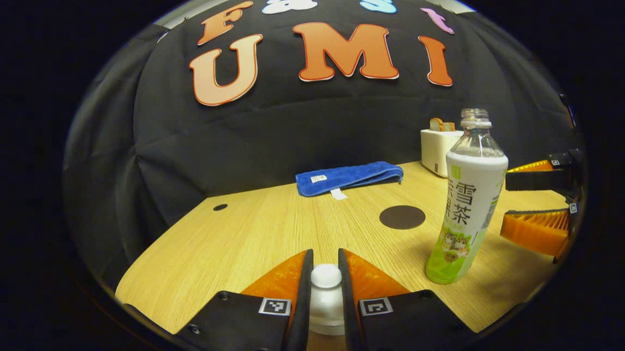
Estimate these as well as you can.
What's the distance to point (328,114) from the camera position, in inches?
approx. 23.8 in
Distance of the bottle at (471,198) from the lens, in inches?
approx. 3.9 in
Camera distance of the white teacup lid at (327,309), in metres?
approx. 0.077 m
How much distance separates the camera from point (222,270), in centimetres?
approx. 24.6 cm
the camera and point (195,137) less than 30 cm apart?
no
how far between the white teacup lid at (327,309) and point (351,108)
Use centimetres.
approx. 63.9 cm
